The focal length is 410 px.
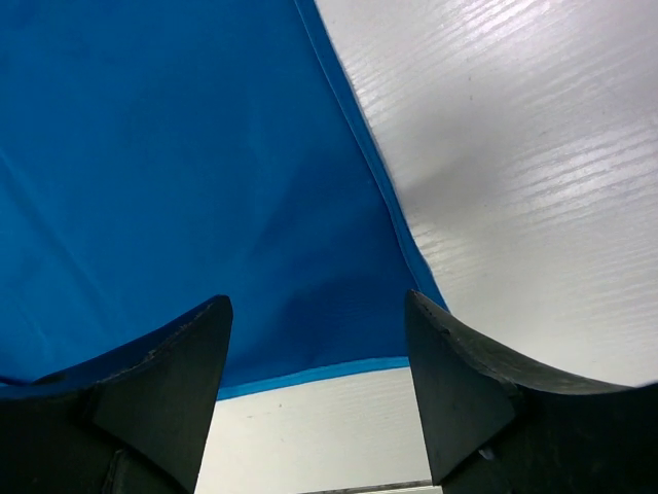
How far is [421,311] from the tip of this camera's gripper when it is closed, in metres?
0.042

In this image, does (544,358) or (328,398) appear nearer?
(544,358)

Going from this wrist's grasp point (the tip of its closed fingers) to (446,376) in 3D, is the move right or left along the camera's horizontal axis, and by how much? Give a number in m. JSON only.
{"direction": "right", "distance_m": 0.032}

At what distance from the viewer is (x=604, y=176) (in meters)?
0.161

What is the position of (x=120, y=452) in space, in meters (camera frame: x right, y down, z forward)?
(-0.037, 0.036, 0.071)

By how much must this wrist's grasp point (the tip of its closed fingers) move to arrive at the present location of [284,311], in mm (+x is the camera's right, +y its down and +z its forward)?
(-22, 16, 87)

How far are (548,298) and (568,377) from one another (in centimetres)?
12.7

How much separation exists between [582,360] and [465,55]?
5.93 inches

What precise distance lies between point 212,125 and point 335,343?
5.34 inches

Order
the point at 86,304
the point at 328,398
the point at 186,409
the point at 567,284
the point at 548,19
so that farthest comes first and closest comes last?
the point at 86,304, the point at 328,398, the point at 567,284, the point at 548,19, the point at 186,409

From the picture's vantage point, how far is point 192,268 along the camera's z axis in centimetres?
24.6

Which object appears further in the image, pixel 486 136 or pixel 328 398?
pixel 328 398

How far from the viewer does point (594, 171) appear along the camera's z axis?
0.161 m

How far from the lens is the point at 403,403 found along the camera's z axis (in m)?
0.237

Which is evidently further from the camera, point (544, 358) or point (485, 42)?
point (544, 358)

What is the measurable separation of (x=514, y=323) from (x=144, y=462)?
6.77 inches

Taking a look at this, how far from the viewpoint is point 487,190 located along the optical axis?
0.177m

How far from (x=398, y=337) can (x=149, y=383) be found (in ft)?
0.513

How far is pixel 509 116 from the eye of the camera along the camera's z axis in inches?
6.43

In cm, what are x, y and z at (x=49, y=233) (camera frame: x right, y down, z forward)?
(-19.1, -1.1, 27.3)

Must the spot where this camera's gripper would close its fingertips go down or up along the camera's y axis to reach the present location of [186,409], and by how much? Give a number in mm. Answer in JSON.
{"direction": "down", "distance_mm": 21}

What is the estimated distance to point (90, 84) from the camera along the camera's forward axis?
0.716 ft

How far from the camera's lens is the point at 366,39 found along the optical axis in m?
0.169

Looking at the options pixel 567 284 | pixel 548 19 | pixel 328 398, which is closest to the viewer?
pixel 548 19

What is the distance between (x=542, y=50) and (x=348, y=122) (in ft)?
0.265

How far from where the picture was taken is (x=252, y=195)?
213 millimetres

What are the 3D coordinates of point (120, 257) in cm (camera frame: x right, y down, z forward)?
(-13.6, 0.5, 26.2)
